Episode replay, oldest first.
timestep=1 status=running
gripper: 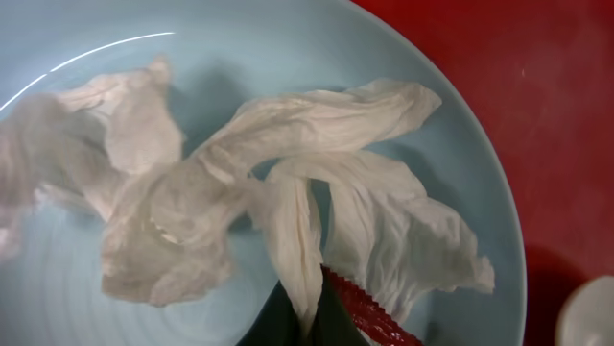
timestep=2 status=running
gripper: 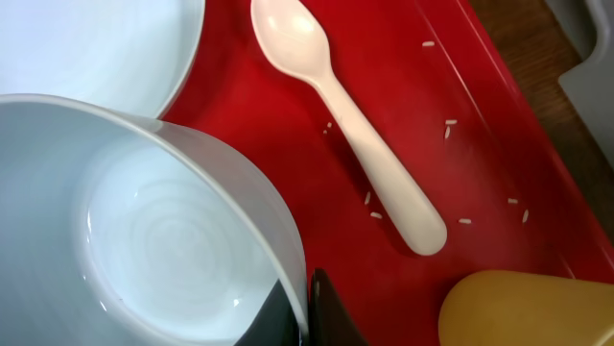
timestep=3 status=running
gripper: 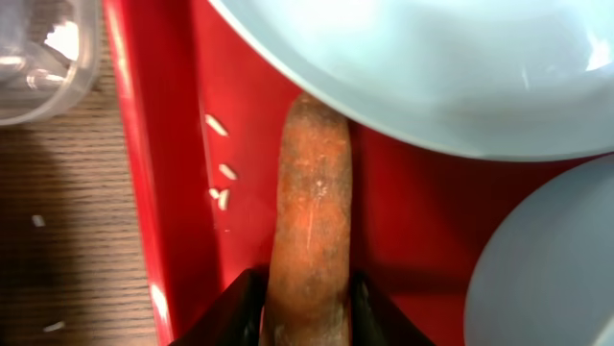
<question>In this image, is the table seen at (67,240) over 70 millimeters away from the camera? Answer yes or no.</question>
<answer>Yes</answer>
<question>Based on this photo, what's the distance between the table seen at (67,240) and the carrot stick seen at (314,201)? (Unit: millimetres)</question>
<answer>79</answer>
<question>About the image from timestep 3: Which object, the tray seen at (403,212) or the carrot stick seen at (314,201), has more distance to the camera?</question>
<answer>tray</answer>
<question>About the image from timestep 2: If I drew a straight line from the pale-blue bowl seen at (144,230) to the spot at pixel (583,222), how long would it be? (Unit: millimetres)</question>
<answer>201</answer>
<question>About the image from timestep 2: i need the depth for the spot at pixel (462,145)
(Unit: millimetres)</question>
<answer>165</answer>
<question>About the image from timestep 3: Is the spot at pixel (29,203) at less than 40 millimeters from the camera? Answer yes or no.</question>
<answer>No</answer>
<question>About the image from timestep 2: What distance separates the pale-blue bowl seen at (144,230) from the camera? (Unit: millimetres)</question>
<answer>116</answer>
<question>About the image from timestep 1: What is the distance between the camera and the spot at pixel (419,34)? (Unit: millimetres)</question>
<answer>95</answer>
